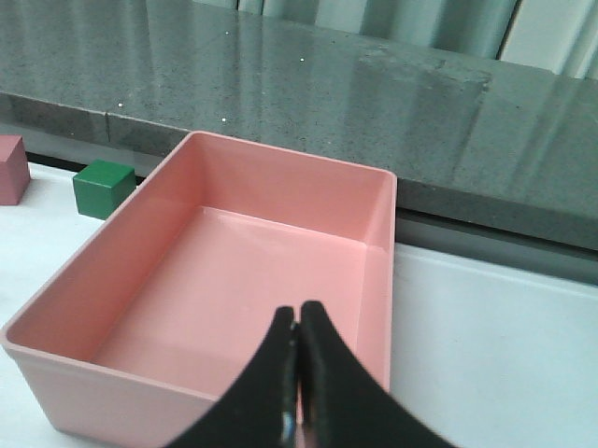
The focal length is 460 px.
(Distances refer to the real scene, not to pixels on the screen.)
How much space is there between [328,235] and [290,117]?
17.5cm

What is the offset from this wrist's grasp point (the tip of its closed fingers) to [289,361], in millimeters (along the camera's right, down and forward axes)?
(-4, -4, -31)

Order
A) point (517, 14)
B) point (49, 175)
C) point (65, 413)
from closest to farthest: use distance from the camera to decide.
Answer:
1. point (65, 413)
2. point (49, 175)
3. point (517, 14)

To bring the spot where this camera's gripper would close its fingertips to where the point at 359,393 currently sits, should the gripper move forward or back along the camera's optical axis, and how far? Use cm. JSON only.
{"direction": "back", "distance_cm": 4.2}

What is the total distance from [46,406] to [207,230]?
0.862 feet

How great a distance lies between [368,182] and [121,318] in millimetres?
292

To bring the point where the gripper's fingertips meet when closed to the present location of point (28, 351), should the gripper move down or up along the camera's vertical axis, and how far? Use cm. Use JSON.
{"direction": "down", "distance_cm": 5.0}

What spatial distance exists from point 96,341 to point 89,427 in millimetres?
80

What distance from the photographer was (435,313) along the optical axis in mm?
493

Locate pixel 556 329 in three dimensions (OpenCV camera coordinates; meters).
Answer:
(0.280, 0.125, 0.500)

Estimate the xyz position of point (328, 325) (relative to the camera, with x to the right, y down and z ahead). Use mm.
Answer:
(7, 24, 98)

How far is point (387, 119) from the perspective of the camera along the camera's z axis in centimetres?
66.8

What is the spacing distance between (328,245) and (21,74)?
0.458 metres

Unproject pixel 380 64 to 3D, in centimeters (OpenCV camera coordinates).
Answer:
(16.3, -28.6, 88.9)

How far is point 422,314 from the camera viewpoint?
48.9 centimetres

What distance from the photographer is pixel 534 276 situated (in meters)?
0.569

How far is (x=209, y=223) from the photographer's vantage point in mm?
555

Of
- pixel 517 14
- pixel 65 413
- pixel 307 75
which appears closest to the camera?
pixel 65 413

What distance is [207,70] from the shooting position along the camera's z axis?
724 millimetres

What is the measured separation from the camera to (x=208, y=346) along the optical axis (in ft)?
1.344

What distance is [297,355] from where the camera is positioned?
0.295 ft

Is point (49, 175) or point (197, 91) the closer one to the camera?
point (49, 175)

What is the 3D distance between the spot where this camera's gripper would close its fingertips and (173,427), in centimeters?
22.2

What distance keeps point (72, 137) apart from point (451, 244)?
0.491 m

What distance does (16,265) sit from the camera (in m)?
0.468

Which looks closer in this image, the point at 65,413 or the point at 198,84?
the point at 65,413
